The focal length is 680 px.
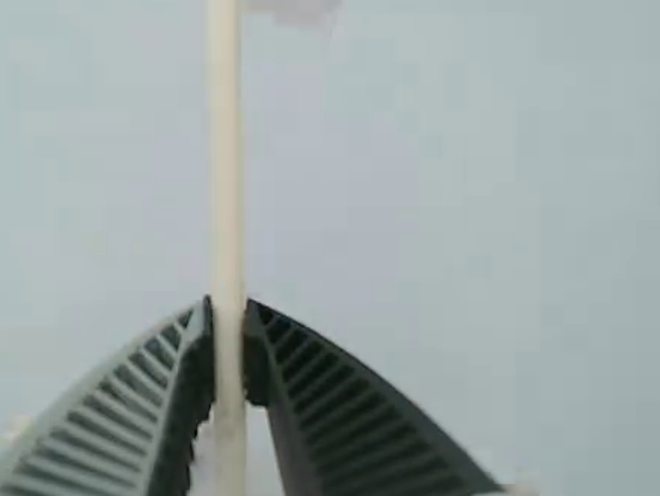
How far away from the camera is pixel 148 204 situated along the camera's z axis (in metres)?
0.318

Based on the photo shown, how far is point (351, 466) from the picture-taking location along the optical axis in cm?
8.9

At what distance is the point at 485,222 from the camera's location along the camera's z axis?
16.59 inches

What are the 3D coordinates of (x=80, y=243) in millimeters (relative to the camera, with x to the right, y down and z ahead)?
(-115, -2, 306)

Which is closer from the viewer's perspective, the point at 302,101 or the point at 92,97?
the point at 92,97

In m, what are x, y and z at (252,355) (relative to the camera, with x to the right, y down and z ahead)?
(-0.014, 0.019, 0.121)

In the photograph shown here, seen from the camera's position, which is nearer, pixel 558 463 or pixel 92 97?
pixel 92 97

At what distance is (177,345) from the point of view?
11.6 centimetres

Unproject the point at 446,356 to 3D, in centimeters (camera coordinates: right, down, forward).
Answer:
(7.1, 6.7, 43.3)

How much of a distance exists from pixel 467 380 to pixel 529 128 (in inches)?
6.29

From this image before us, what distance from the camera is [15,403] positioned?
0.307 meters

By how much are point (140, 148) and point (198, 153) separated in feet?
0.093

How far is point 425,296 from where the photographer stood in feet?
1.366

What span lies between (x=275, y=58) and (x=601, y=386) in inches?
11.93

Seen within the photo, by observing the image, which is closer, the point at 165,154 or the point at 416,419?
the point at 416,419

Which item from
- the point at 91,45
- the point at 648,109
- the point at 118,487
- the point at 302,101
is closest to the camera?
the point at 118,487

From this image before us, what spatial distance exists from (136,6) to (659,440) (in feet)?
1.426

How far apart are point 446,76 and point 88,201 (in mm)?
213

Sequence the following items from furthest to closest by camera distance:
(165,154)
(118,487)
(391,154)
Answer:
(391,154) → (165,154) → (118,487)

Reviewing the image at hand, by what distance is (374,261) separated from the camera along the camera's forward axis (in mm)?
394

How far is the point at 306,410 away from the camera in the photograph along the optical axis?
10.0 cm

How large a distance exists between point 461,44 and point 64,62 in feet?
0.727

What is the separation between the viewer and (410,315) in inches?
16.32
